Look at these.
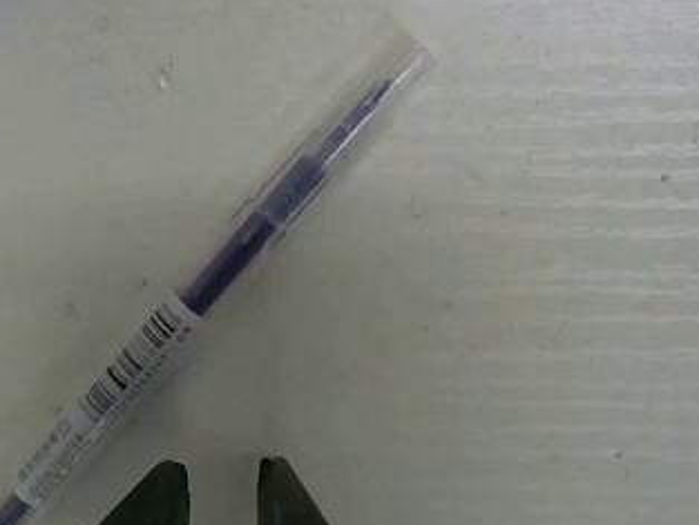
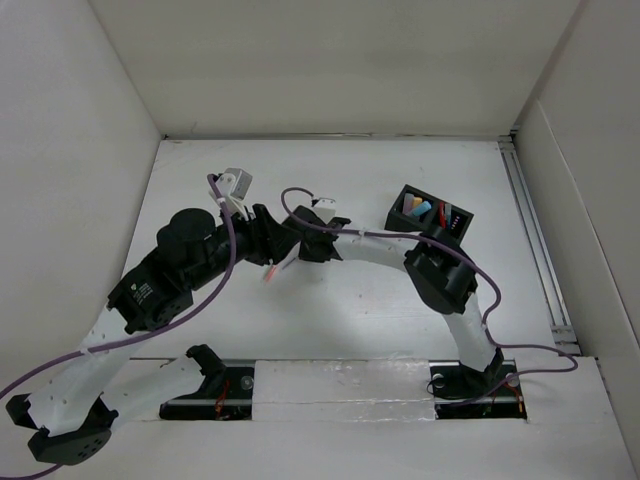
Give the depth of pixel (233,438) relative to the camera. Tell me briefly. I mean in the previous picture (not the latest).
The depth is 15.1 cm.
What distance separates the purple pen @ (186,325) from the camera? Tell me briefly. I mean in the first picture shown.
About 14.8 cm.
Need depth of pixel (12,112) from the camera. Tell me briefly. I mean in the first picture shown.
I'd estimate 14.4 cm.
